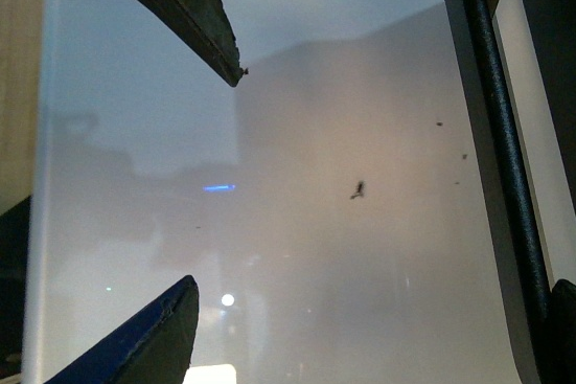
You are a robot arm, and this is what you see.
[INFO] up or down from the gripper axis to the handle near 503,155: up
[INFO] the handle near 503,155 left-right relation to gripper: right
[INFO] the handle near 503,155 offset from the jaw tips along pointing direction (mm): 15
